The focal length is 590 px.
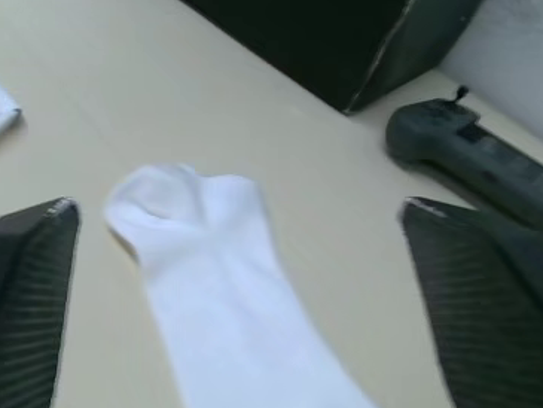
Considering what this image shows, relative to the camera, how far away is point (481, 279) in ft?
0.27

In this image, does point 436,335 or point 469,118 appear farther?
point 469,118

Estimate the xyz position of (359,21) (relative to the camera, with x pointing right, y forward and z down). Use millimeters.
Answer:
(73, 490, -153)

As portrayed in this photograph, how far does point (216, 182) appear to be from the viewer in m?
0.37

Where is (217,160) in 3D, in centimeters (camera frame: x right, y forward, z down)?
(-3.8, 40.8, -3.1)

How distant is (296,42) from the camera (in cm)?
52.4

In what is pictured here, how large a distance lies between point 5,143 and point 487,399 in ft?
1.08

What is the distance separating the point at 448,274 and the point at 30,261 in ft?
0.20

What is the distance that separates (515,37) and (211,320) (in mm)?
525

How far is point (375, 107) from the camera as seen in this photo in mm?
557

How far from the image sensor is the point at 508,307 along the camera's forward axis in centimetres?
7.7

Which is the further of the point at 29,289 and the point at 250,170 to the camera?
the point at 250,170

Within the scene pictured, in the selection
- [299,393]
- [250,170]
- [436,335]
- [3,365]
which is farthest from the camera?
[250,170]

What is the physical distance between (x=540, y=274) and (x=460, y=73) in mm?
669

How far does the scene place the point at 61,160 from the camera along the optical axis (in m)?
0.35

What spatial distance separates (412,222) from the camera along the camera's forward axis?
0.351ft

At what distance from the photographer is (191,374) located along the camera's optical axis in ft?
0.92

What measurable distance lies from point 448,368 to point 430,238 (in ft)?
0.07

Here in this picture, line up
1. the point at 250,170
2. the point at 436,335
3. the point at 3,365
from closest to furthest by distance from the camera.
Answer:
the point at 3,365
the point at 436,335
the point at 250,170

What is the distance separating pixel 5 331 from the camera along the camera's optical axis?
6.5 cm

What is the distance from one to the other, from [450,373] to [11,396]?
6.2cm

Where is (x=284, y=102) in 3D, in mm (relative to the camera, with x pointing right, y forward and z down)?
(11, 508, -89)

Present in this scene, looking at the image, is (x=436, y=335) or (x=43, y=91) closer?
(x=436, y=335)
